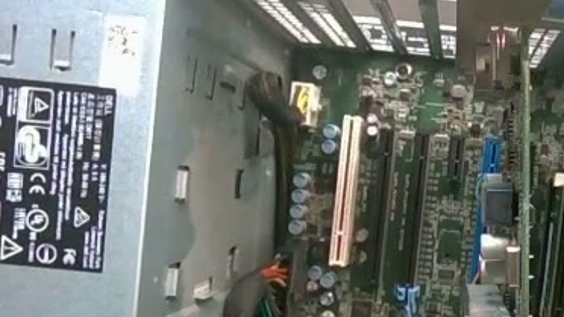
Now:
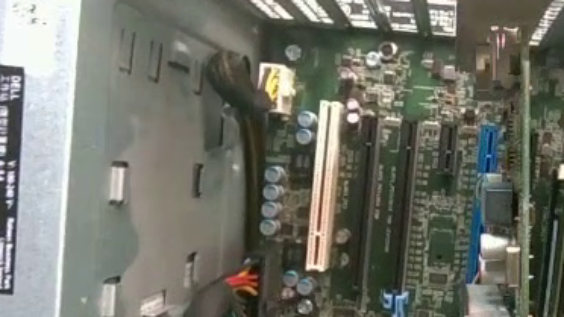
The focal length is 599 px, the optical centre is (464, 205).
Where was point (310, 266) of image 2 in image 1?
[332, 261]
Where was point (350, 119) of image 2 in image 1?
[370, 131]
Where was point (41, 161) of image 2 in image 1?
[128, 164]
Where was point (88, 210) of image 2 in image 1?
[160, 205]
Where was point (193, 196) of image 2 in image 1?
[235, 197]
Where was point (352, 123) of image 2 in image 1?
[371, 135]
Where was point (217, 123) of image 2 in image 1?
[255, 134]
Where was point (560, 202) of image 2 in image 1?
[555, 206]
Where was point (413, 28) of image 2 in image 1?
[426, 51]
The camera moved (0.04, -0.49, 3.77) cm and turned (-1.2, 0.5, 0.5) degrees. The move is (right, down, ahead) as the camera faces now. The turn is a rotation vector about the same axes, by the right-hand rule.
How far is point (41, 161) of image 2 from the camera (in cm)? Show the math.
In image 1: (128, 164)
Lens distortion: too large to triangulate
Estimated depth ≈ 16.6 cm
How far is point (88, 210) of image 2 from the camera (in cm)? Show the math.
In image 1: (160, 205)
Lens distortion: small
Without the rotation = (160, 205) rotated by (1.2, -0.5, -0.5) degrees = (153, 195)
Disparity in x = 153 - 88 = 65 px
Pixels from centre = 153 - 464 = -311 px
Depth = (focal length · move right - pixels from centre · move ahead) / disparity = (599 · 0.04 - (-311) · 3.77) / 65 = (23.96 - (-1172.47)) / 65 = 1196.43 / 65 = 18.4 cm
